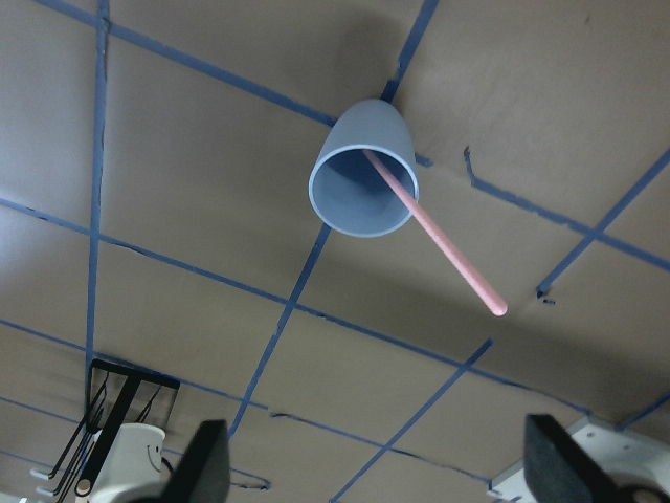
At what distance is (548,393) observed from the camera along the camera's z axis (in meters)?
0.636

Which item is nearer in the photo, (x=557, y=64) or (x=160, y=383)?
(x=557, y=64)

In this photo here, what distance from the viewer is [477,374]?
2.063ft

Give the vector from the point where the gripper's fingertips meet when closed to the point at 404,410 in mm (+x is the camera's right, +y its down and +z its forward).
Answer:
(81, 175, 542)

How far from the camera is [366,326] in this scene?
0.593 metres

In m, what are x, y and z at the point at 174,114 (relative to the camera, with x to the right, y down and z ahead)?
(-0.151, -0.120, 0.436)

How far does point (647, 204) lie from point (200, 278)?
0.471 meters

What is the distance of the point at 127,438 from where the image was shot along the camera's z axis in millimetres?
651

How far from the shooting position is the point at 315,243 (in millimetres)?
517

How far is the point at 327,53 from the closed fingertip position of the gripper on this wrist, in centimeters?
31.3

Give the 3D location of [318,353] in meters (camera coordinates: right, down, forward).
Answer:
(-0.030, 0.139, 0.640)

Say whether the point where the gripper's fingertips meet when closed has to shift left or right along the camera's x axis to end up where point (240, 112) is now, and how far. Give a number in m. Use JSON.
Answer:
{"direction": "left", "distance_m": 0.100}

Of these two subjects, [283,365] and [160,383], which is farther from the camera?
[160,383]

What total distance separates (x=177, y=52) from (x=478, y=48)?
24.3 centimetres

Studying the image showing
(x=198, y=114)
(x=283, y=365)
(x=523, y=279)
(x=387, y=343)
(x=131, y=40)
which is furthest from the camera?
(x=283, y=365)

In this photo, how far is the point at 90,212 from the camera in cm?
52.4

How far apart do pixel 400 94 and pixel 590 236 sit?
236mm

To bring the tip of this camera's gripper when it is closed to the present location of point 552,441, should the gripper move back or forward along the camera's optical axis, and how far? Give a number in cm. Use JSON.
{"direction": "back", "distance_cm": 3.2}

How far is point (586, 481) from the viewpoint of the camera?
0.111 metres

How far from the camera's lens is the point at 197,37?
389 mm

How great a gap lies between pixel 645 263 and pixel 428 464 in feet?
1.601

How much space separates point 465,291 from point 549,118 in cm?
21.0

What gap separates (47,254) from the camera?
0.575m

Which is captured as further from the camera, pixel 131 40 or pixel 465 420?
pixel 465 420

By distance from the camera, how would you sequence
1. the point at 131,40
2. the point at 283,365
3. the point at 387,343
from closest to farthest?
the point at 131,40
the point at 387,343
the point at 283,365

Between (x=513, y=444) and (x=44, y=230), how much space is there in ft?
2.290

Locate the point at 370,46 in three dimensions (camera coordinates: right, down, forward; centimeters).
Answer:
(2.2, -15.8, 37.9)
